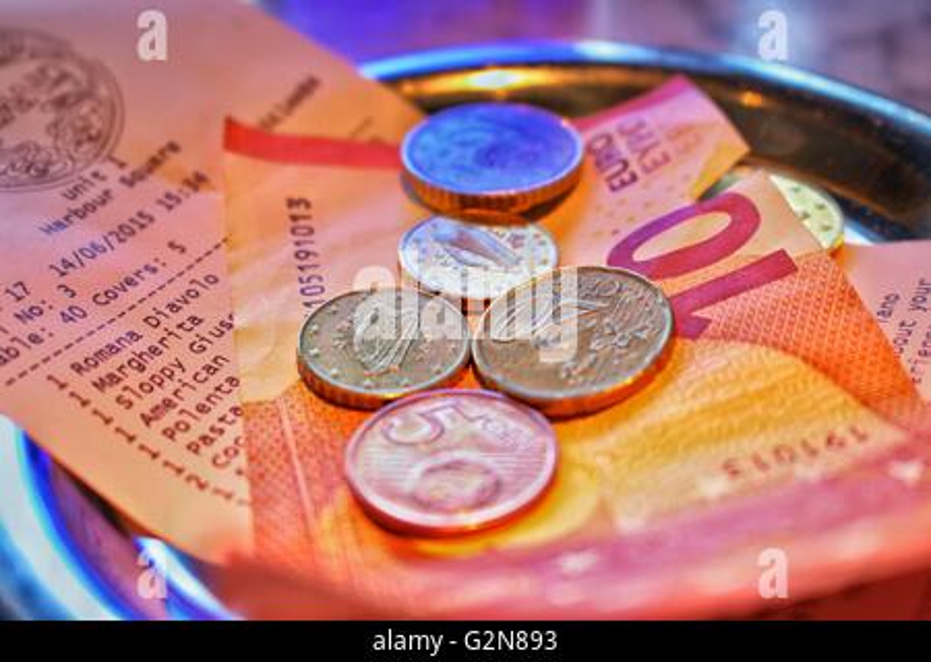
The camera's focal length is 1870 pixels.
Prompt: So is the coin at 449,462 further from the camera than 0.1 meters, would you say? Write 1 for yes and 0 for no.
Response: 1

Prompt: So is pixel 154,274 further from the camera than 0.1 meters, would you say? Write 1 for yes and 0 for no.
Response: 1

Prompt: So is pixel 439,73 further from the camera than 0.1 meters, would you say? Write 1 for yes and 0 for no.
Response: 1

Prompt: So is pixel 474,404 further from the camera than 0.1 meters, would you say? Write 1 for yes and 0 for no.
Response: 1

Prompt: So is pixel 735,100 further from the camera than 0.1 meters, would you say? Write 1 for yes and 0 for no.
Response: 1

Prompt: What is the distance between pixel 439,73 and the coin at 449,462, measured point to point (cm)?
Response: 8.3

